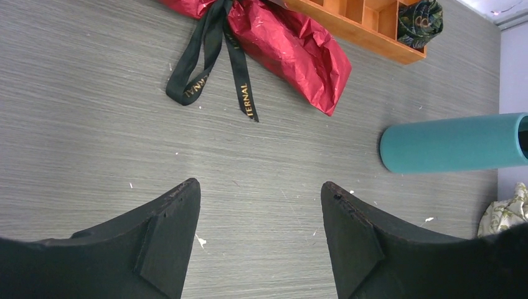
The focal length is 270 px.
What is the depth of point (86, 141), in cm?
32.2
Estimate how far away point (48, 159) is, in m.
0.305
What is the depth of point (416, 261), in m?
0.055
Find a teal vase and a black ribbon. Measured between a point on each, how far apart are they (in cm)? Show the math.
Teal vase: pixel (477, 142), depth: about 37.4 cm
Black ribbon: pixel (183, 91), depth: about 36.6 cm
Offset across the image: about 41.6 cm
Depth offset = 37.4 - 36.6 = 0.8 cm
Distance = sqrt(offset across the image^2 + depth offset^2) = sqrt(41.6^2 + 0.8^2) = 41.6 cm
